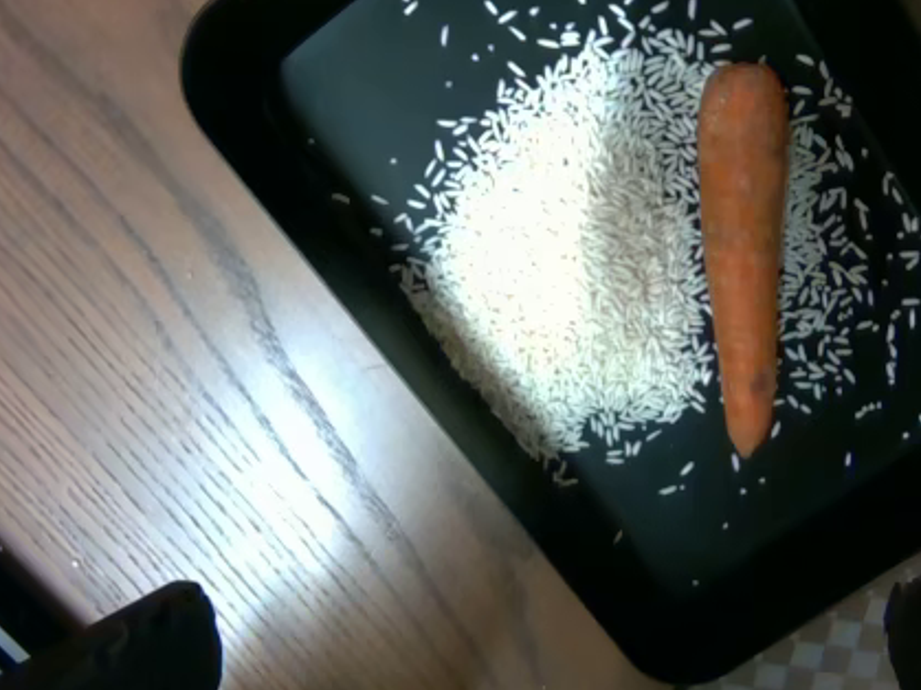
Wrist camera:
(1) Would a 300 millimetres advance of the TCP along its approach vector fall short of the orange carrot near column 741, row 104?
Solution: No.
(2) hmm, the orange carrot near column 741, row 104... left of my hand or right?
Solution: Right.
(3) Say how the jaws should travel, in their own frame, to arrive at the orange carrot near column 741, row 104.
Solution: Right: 59 millimetres; up: 48 millimetres; forward: 159 millimetres.
